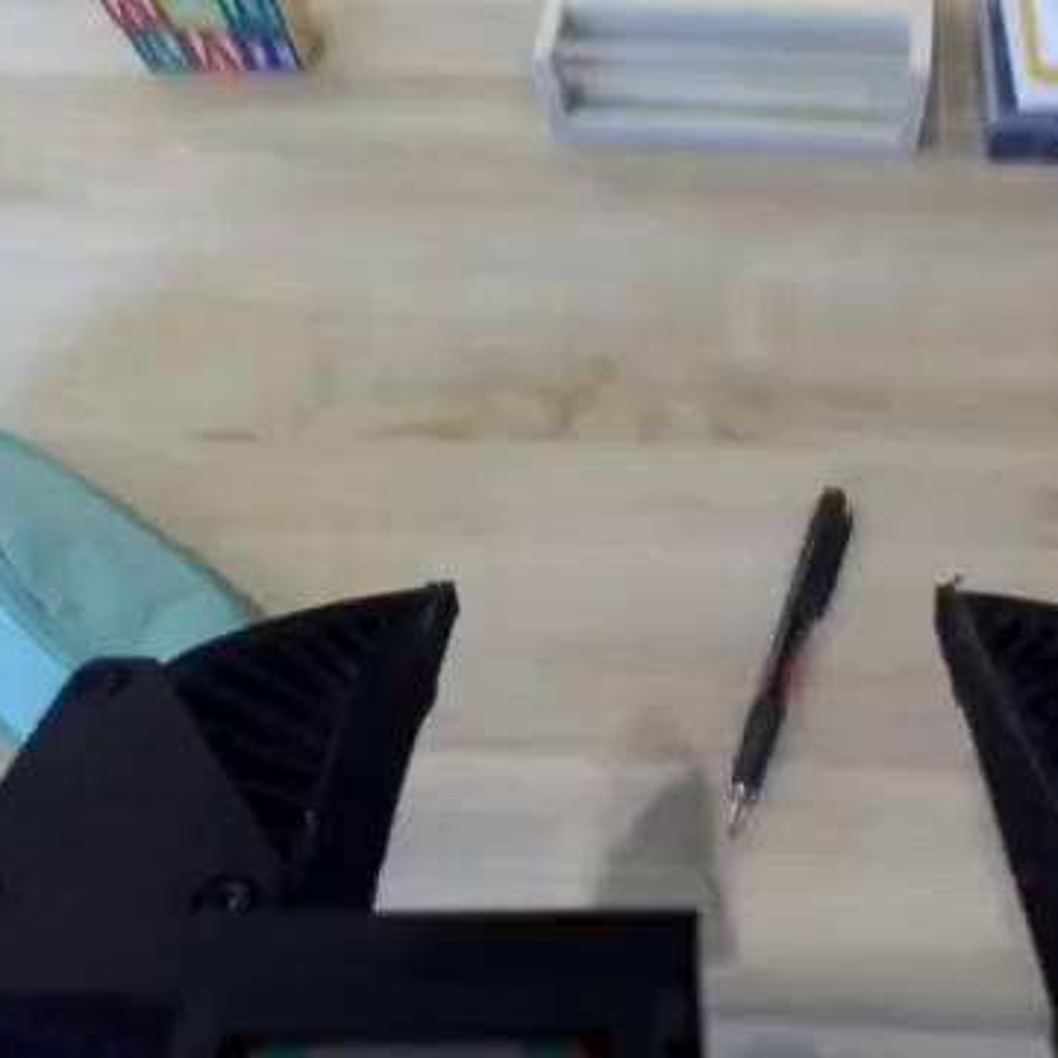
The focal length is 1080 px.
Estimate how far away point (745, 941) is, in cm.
38.1
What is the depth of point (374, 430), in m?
0.476
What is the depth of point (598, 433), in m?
0.471
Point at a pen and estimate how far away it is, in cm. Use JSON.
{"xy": [827, 539], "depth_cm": 43.5}
